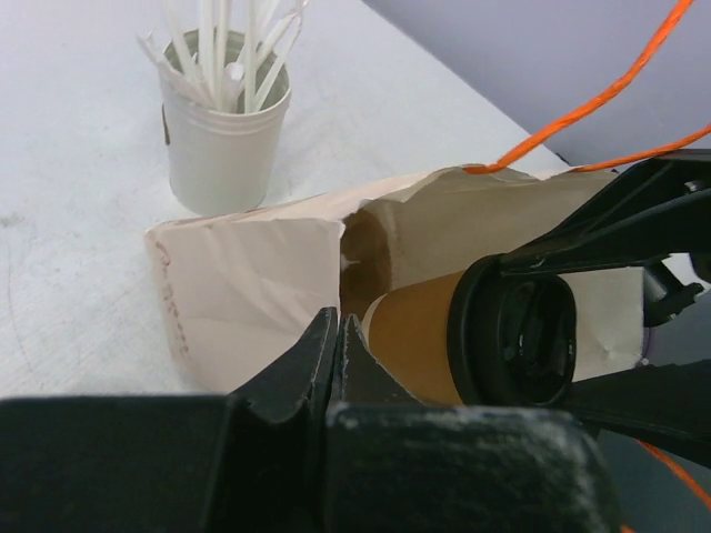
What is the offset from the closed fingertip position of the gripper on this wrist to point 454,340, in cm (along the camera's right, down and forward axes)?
(5.1, 1.4, 4.7)

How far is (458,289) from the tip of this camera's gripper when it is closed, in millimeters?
78

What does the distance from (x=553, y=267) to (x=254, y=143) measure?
282mm

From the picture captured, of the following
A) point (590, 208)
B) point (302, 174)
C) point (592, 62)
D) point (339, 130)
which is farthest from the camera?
point (592, 62)

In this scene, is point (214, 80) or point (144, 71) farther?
point (144, 71)

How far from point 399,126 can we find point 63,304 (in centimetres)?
46.1

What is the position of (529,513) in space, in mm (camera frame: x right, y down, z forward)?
(12, 16, 29)

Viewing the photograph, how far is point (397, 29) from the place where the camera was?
723 millimetres

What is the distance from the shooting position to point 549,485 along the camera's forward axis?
1.17 inches

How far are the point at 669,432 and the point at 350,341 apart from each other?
0.489 ft

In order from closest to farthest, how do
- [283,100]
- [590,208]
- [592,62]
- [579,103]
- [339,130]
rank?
[590,208]
[283,100]
[339,130]
[592,62]
[579,103]

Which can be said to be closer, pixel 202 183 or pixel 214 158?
pixel 214 158

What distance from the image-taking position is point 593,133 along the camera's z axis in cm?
70.5

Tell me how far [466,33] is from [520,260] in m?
0.668

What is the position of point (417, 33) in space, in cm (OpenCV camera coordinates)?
(11.4, -42.5, 77.5)

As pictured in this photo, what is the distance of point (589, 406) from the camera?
0.659 ft

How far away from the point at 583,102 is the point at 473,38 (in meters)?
0.207

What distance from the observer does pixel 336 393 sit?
8.1 centimetres

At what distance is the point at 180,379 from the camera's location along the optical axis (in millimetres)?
387

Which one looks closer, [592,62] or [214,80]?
[214,80]

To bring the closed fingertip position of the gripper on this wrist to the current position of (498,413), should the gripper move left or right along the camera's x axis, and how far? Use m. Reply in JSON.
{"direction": "right", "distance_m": 0.016}

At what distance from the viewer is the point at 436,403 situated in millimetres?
219

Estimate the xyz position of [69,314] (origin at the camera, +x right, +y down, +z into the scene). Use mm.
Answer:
(-251, 38, 383)

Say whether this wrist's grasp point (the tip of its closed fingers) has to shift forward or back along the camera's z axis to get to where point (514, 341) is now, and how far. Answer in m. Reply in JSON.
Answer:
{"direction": "forward", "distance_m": 0.046}

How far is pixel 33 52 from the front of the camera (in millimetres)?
492

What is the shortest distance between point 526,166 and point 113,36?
0.597 m

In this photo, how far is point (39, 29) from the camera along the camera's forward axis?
1.669 ft
